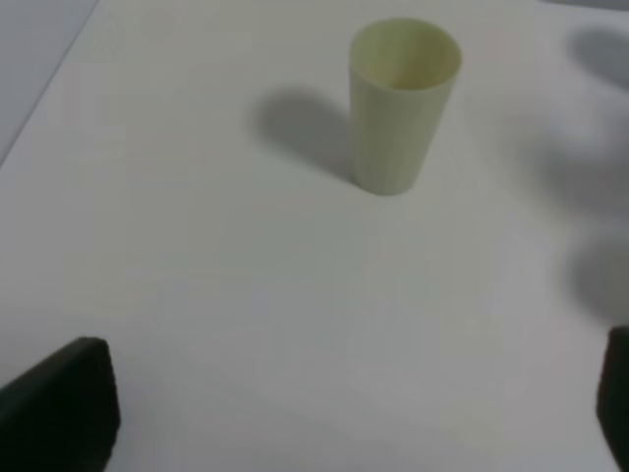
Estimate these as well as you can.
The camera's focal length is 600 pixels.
Of the point at column 527, row 176 and the point at column 488, row 453, the one farther from the camera is the point at column 527, row 176.
The camera sees the point at column 509, row 151 at a depth of 444 mm.
The camera depth at the point at column 78, row 247 is 379 mm.
In this image, the depth of the point at column 447, row 342 is roughly 341 mm.
